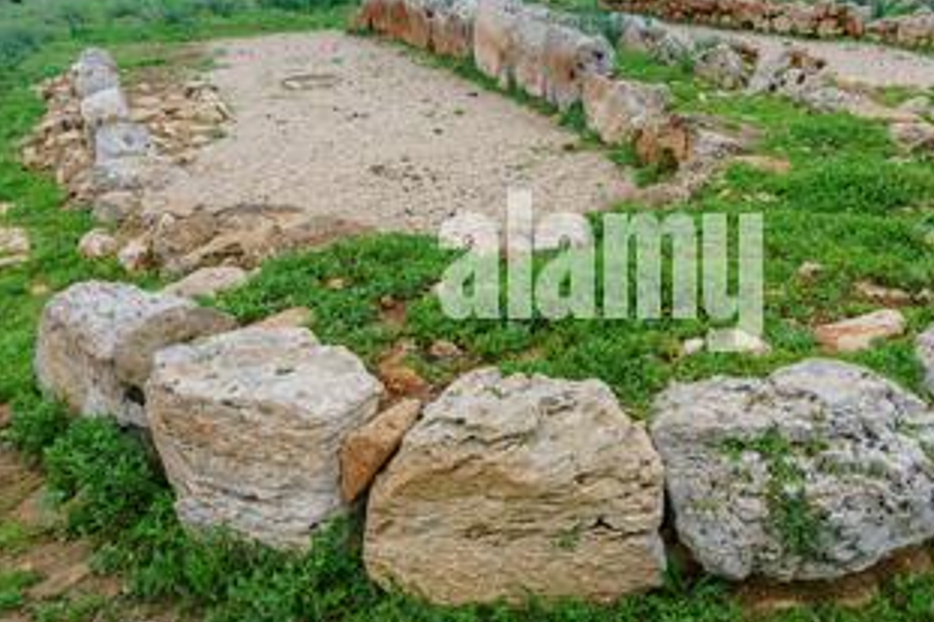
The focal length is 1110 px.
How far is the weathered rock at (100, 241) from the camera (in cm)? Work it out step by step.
Edge pixels: (77, 244), (118, 244)
Physical size ≈ 32.6 cm
Size in the image = 118 − 77 = 41 px
Distance from the camera = focal length × physical size / size in the image = 1110 × 32.6 / 41 = 882.6 cm
